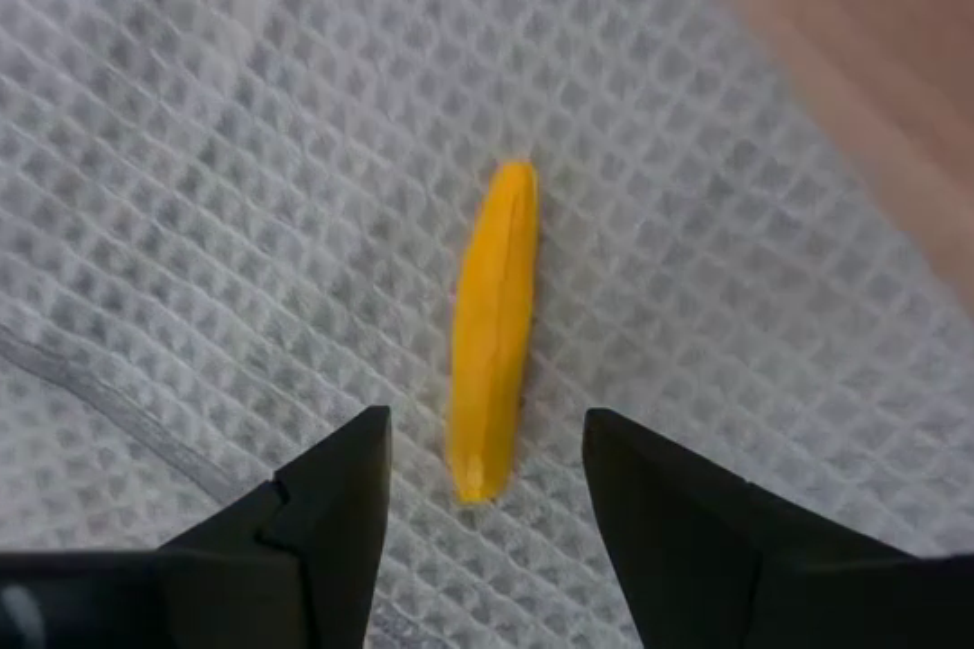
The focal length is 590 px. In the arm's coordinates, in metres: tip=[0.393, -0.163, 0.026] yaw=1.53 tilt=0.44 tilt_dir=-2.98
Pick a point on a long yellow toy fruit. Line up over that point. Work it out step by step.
Long yellow toy fruit: pixel (496, 276)
Spot straight below the gripper: (490, 431)
Error right in the image ≈ 0.002 m
Error up in the image ≈ 0.030 m
Image right, in the arm's axes = (cos(yaw), sin(yaw)) = (cos(1.53), sin(1.53)) = (0.041, 0.999)
Image up, in the arm's axes = (-sin(yaw), cos(yaw)) = (-0.999, 0.041)
Move = error right × image right + error up × image up = 0.002 × (0.041, 0.999) + 0.030 × (-0.999, 0.041) = (-0.030, 0.003) m
New position = tip + move = (0.393, -0.163) + (-0.030, 0.003) = (0.363, -0.160) m
Length of the move = √((-0.030)² + 0.003²) = 0.030 m
Lined up already (within 0.02 m)? 0.030 ≥ 0.02, so no
